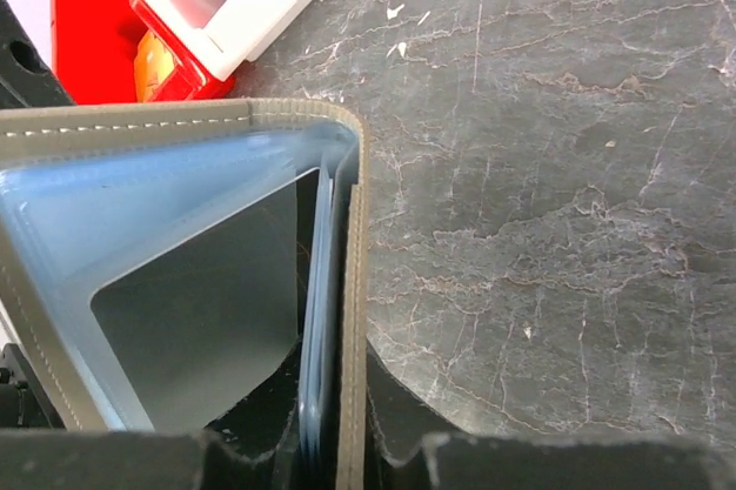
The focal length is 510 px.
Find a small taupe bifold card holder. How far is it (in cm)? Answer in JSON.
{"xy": [162, 216], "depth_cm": 9.9}
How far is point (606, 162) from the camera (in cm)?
18.6
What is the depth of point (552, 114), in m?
0.202
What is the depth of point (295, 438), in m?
0.075
